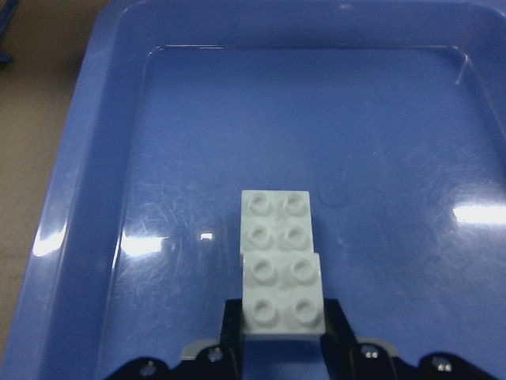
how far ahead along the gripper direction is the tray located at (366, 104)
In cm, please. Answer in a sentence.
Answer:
The axial distance from the jaws to the tray located at (366, 104) is 7.7 centimeters.
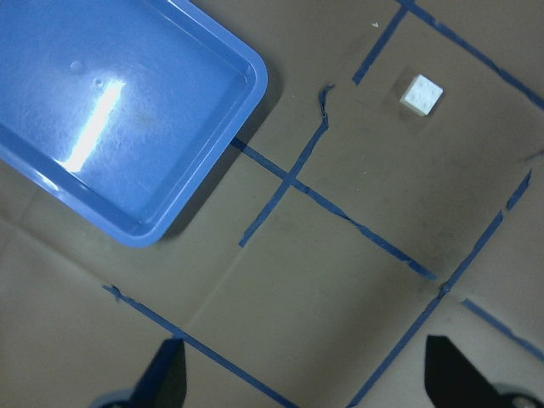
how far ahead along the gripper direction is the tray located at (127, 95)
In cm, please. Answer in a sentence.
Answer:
The axial distance from the jaws to the tray located at (127, 95) is 31.9 centimeters.
